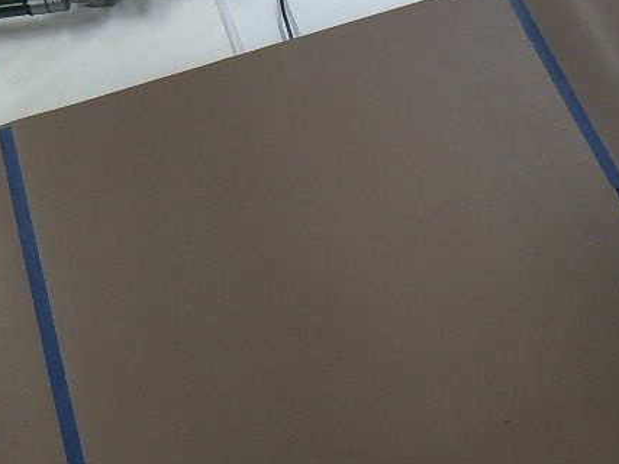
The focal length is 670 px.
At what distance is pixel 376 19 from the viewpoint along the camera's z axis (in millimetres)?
535

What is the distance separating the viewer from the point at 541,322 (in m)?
0.44

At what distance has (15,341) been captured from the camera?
1.489 feet

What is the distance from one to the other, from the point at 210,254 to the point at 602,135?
0.971 feet

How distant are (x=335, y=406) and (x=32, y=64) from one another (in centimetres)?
44.9

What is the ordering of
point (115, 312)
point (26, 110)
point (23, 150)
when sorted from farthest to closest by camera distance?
point (26, 110)
point (23, 150)
point (115, 312)

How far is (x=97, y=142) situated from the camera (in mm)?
507

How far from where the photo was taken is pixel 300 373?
0.43 m

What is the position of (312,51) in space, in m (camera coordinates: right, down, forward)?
(0.003, -0.139, 0.527)

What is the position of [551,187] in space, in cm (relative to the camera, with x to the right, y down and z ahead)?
(17.3, -3.2, 47.2)

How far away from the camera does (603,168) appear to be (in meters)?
0.48

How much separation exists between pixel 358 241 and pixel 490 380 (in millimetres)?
128

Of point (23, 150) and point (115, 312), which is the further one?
point (23, 150)

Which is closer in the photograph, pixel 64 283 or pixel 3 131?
pixel 64 283

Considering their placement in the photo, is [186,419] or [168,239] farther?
[168,239]

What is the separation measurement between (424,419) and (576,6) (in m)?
0.35

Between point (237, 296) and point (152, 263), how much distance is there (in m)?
0.06

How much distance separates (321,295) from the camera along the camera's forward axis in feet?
1.49

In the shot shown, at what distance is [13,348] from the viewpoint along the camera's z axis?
17.79 inches

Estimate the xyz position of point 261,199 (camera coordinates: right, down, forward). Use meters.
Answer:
(-0.034, -0.023, 0.482)

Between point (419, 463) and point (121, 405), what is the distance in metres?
0.19

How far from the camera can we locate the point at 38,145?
509 mm

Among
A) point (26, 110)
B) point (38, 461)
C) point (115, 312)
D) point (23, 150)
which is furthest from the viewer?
point (26, 110)
